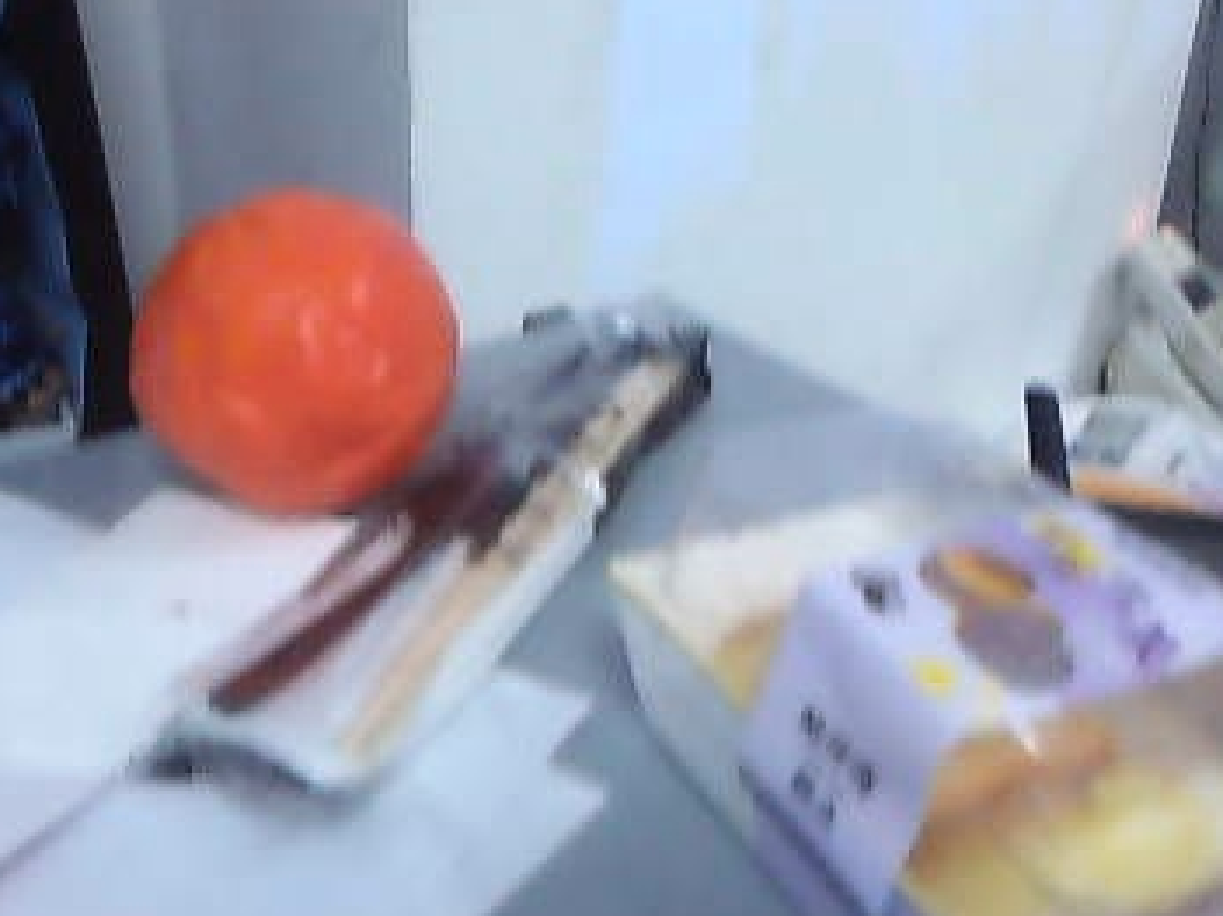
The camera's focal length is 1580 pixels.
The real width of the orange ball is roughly 7 centimetres.
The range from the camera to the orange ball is 35 centimetres.
